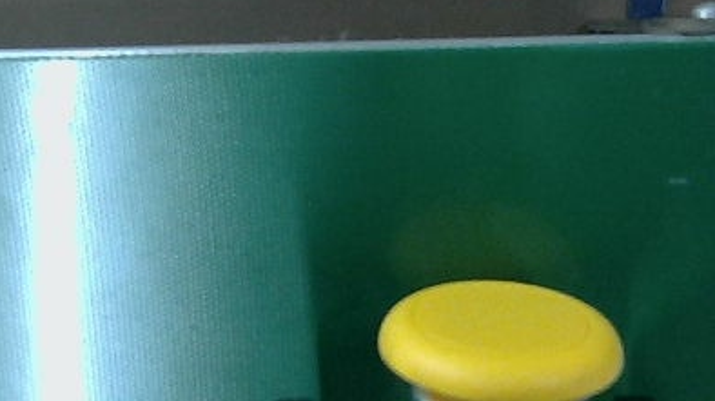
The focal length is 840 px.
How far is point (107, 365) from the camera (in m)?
0.163
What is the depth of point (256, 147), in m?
0.156
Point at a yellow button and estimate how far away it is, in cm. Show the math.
Location: (501, 352)
Opposite edges: (379, 332), (619, 372)
Size in pixels = sqrt((619 - 379)^2 + (372 - 332)^2) = 243 px
Physical size: about 3.8 cm
Distance from the camera = focal length * physical size / size in pixels = 840 * 3.8 / 243 = 13.1 cm
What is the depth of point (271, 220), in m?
0.158
